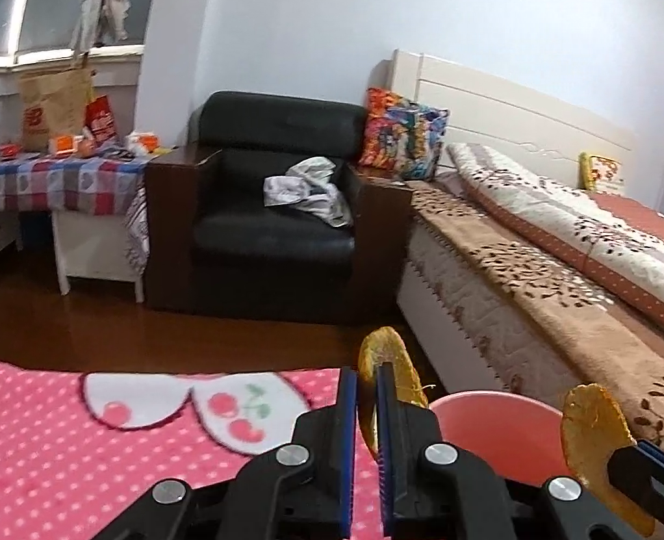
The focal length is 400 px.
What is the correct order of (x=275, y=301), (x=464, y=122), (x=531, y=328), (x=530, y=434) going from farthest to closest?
(x=464, y=122), (x=275, y=301), (x=531, y=328), (x=530, y=434)

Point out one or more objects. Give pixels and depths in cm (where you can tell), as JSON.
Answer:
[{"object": "bed", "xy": [656, 288], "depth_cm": 63.0}, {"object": "pink bucket", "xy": [494, 407], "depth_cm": 40.0}, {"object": "black armchair", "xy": [273, 210], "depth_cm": 144.4}, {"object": "pink dotted cloth", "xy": [104, 470], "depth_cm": 27.4}, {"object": "orange peel", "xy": [393, 360], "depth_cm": 12.4}, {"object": "checked side table", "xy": [19, 178]}]

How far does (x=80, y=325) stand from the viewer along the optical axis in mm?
1226

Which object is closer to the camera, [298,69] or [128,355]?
[128,355]

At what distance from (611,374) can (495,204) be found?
883 mm

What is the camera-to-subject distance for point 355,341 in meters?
1.399

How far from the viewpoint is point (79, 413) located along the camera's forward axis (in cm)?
32.0

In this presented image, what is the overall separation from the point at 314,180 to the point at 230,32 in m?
0.924

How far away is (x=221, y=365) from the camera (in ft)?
3.907

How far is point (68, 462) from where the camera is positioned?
0.267 m

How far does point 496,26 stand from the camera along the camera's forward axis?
1753 millimetres

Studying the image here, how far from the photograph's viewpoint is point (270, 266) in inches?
52.39

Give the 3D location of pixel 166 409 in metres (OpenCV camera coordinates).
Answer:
(-0.167, 0.136, 0.357)

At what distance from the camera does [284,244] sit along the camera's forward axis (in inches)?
51.84

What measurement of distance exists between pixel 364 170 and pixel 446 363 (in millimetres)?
823

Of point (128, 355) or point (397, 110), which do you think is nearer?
point (128, 355)

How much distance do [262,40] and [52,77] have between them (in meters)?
1.005

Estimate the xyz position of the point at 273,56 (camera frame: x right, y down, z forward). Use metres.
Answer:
(-0.300, -1.028, 1.727)
